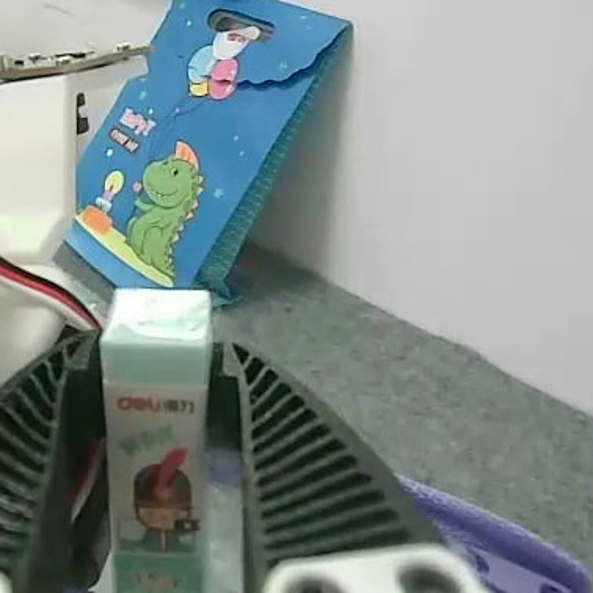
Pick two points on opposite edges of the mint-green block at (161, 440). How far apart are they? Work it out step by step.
Real size ≈ 1.7 cm
Opposite edges: (107, 440), (204, 440)
Apparent size = 204 - 107 = 97 px
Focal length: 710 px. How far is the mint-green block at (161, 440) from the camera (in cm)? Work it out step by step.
Depth = focal length × real size / apparent size = 710 × 1.7 / 97 = 12.4 cm
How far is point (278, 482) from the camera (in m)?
0.091
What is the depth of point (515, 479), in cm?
40.6
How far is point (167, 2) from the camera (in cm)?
74.5
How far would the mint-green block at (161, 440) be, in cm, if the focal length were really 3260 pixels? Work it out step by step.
Depth = focal length × real size / apparent size = 3260 × 1.7 / 97 = 57.1 cm
